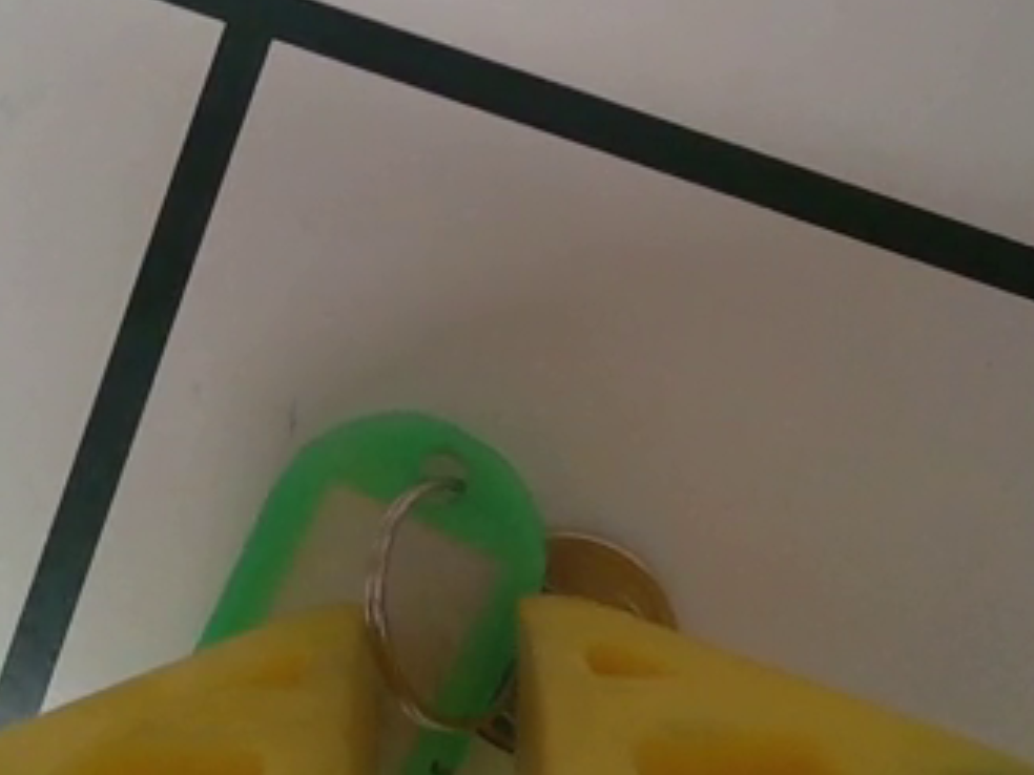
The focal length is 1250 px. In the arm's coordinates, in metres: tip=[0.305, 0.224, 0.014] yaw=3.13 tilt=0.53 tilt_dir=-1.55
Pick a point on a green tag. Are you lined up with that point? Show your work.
Green tag: pixel (471, 549)
Going straight down, the gripper lands at: (445, 667)
Error right in the image ≈ 0.002 m
Error up in the image ≈ 0.008 m
Image right, in the arm's axes = (cos(yaw), sin(yaw)) = (cos(3.13), sin(3.13)) = (-1.000, 0.012)
Image up, in the arm's axes = (-sin(yaw), cos(yaw)) = (-0.012, -1.000)
Move = error right × image right + error up × image up = 0.002 × (-1.000, 0.012) + 0.008 × (-0.012, -1.000) = (-0.002, -0.008) m
Target = tip + move = (0.305, 0.224) + (-0.002, -0.008) = (0.303, 0.216) m
Length of the move = √((-0.002)² + (-0.008)²) = 0.008 m
Lined up (within 0.02 m)? 0.008 < 0.02, so yes
